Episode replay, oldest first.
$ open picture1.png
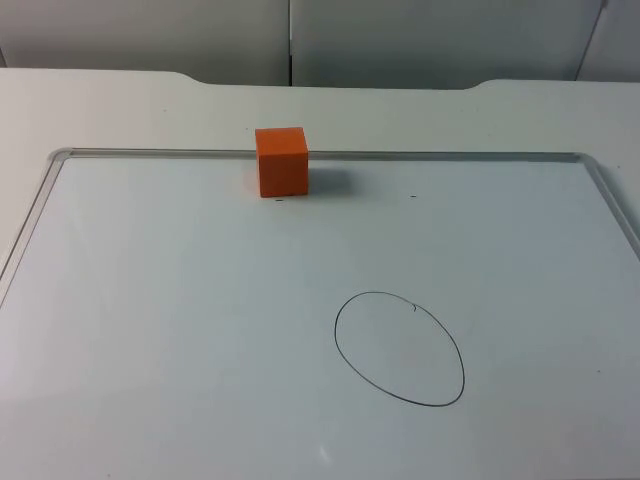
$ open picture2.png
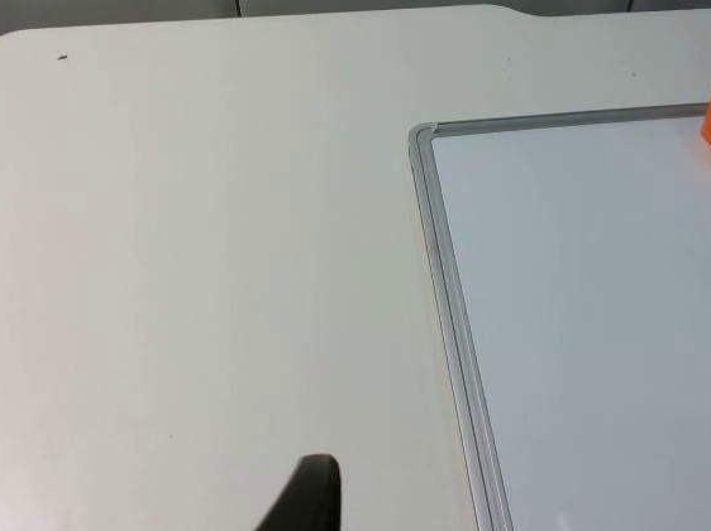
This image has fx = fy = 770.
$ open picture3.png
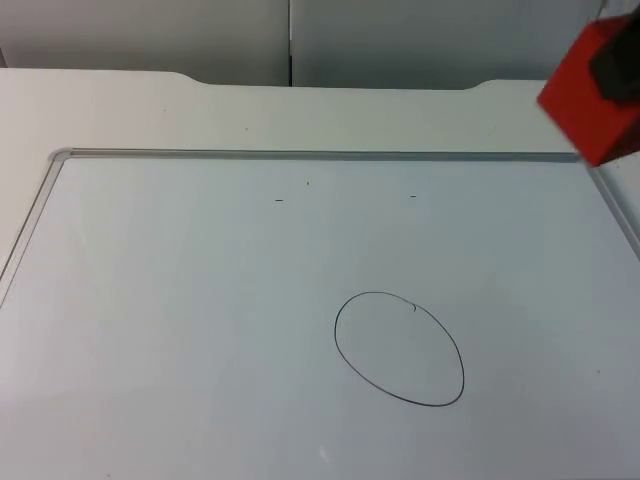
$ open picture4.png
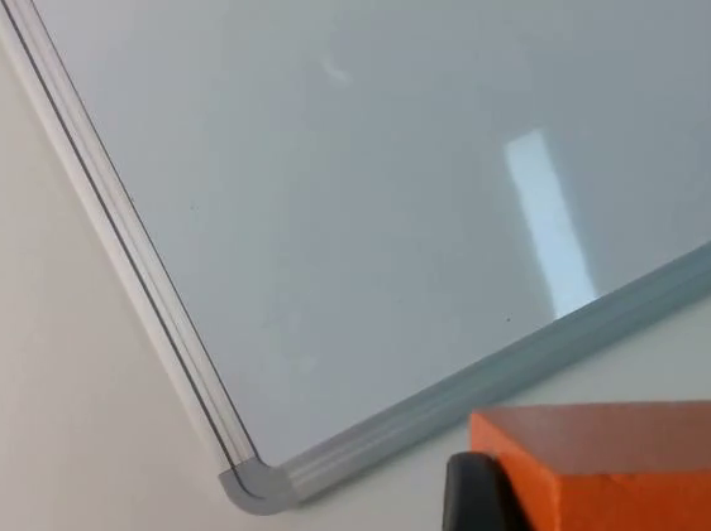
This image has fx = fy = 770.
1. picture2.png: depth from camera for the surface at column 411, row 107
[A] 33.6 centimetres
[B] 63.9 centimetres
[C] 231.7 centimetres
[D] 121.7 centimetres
[B] 63.9 centimetres
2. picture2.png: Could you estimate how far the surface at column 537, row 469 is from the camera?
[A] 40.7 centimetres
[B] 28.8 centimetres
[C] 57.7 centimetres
[A] 40.7 centimetres
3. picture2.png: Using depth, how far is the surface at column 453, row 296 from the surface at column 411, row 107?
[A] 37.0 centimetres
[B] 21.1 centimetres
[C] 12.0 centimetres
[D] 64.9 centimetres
[B] 21.1 centimetres
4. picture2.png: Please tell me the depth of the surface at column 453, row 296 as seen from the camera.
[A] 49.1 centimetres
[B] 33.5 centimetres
[A] 49.1 centimetres
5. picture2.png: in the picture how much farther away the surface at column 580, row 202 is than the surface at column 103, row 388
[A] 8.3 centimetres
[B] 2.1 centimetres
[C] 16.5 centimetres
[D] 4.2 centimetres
[A] 8.3 centimetres
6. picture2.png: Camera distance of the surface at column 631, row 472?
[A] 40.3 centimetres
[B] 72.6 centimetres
[A] 40.3 centimetres
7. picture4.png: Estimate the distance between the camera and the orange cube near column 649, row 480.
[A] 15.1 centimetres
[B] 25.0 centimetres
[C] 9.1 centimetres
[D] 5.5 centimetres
[C] 9.1 centimetres
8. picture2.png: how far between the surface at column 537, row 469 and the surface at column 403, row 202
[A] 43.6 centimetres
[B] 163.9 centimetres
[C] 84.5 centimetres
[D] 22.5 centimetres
[D] 22.5 centimetres
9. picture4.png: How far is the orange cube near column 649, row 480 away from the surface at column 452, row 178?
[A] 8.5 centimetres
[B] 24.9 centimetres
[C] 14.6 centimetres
[B] 24.9 centimetres
